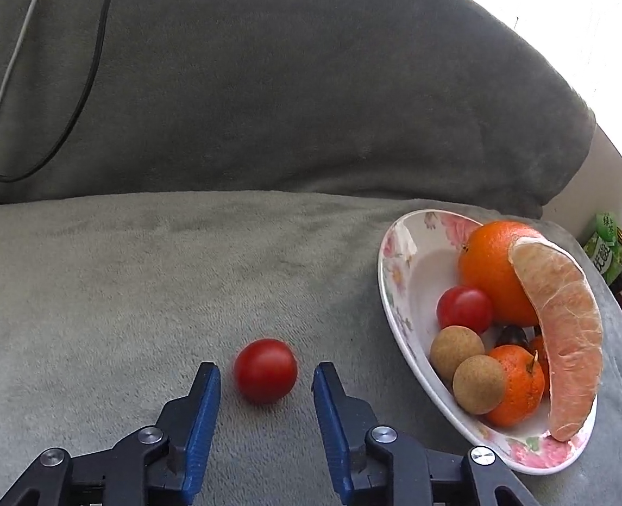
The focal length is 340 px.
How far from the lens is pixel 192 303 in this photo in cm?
14.8

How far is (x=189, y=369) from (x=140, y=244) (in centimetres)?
7.8

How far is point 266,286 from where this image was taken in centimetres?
16.9

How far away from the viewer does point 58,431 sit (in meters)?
0.086

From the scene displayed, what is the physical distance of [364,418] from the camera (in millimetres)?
83

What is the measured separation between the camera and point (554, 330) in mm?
139

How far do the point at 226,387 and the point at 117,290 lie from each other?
7.1cm

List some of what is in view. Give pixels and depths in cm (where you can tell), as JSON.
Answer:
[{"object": "grey plush sofa seat", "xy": [56, 305], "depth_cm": 12.2}, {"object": "floral plate", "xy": [404, 272], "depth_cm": 17.7}, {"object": "peeled pomelo segment", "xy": [567, 326]}, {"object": "loose tomato", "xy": [266, 370], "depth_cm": 11.8}]

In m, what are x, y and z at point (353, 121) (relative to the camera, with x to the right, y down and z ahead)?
(0.034, -0.101, 0.242)

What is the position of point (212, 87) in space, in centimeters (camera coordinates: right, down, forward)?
(-5.8, -10.6, 18.7)

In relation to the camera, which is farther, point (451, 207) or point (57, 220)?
point (451, 207)

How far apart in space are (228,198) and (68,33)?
0.496 feet

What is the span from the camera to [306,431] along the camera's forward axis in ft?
0.397

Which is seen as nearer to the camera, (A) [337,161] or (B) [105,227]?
(B) [105,227]

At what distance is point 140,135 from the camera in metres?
0.189

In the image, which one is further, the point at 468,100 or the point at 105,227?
the point at 468,100

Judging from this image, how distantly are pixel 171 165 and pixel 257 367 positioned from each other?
0.163 meters

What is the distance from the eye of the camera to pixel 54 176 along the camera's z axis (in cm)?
17.7
